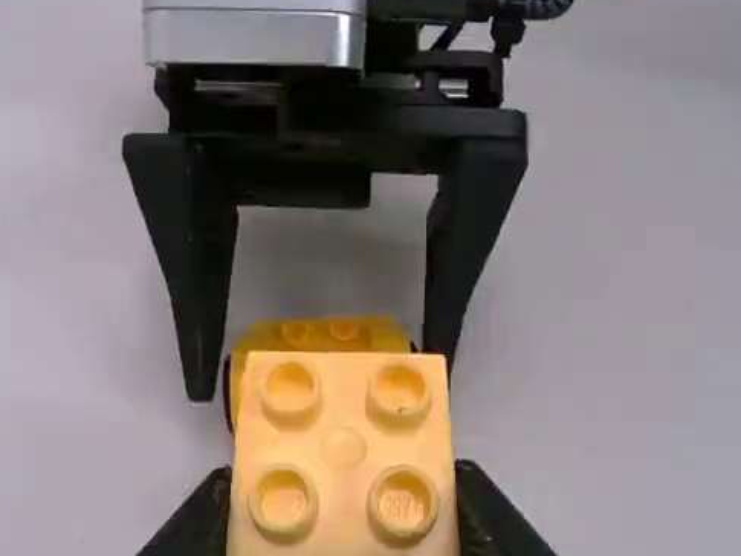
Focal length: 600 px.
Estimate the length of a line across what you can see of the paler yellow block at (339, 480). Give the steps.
Physical size ≈ 3.2 cm
Edge pixels: (232, 480), (454, 480)
Size in the image = 454 - 232 = 222 px
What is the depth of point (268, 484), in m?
0.08
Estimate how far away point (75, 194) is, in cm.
27.1
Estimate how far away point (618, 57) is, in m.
0.33
